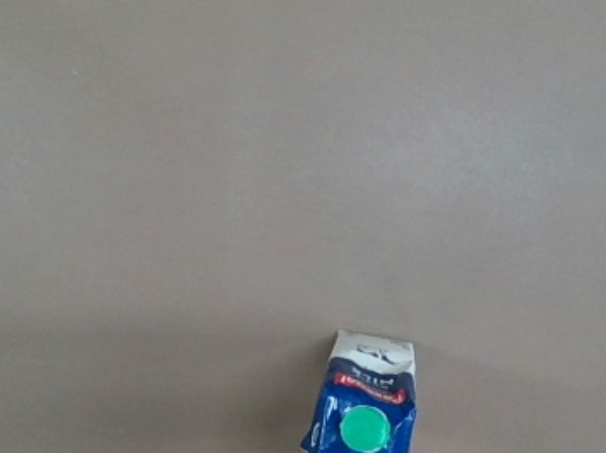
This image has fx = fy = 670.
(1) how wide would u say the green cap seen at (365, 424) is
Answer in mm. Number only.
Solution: 35
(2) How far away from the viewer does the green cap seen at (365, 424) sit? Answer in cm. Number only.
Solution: 46
